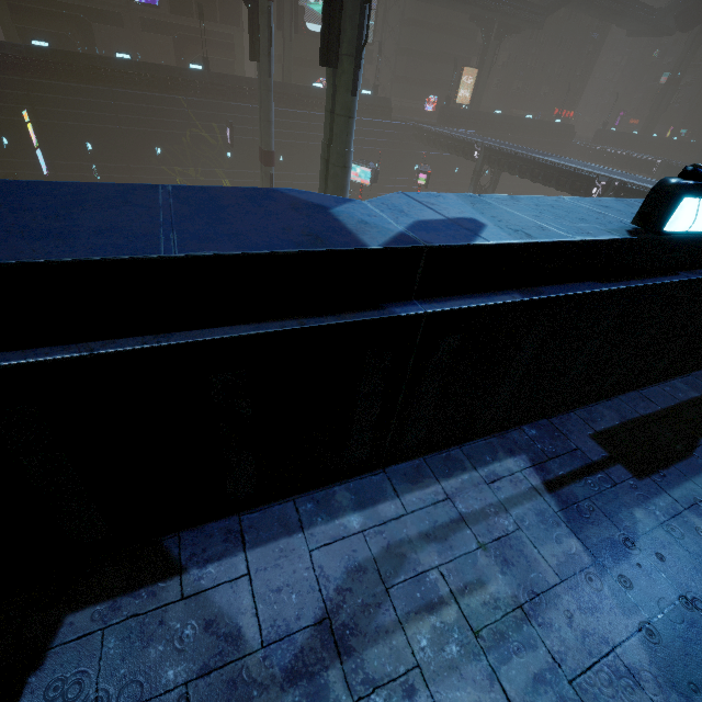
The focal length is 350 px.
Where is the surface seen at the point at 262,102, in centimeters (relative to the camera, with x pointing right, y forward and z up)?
(-610, 2423, 1715)

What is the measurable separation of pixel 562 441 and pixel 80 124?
43.3m

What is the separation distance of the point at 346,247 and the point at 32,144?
4387cm

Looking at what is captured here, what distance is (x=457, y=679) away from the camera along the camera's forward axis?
207 cm

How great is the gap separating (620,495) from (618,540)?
509mm

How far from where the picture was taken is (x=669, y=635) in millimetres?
2385

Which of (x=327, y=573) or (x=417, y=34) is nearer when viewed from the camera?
(x=327, y=573)

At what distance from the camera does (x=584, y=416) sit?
404 cm

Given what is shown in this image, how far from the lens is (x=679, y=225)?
285 cm

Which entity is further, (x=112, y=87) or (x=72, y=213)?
(x=112, y=87)

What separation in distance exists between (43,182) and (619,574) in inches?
187

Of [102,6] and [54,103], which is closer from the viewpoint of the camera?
[54,103]

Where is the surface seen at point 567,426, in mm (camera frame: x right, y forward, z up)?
(2395, 3881, -831)

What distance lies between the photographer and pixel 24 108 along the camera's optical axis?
29.2m

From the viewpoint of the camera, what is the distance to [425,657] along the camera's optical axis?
83.8 inches

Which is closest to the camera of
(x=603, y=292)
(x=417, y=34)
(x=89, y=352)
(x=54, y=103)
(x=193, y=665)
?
(x=89, y=352)

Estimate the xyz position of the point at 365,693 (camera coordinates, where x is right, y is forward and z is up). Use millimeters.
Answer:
(83, 1970, -1924)

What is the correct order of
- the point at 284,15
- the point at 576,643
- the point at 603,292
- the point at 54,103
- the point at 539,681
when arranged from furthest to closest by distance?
the point at 284,15
the point at 54,103
the point at 603,292
the point at 576,643
the point at 539,681

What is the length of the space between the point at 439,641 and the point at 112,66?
43806 millimetres

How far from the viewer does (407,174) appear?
46062 mm

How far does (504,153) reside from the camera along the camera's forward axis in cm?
3105

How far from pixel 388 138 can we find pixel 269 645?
160ft

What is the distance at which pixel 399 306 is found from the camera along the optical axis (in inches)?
85.3
